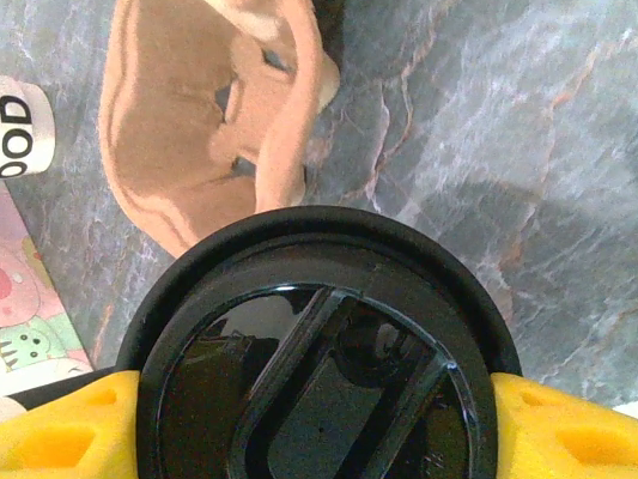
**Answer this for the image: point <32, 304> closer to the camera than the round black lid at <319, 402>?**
no

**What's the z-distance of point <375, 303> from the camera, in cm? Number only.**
8.1

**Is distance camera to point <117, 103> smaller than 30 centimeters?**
yes

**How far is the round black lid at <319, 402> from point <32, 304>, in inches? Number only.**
11.8

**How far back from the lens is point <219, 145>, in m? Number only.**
0.208

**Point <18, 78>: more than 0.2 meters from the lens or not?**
yes

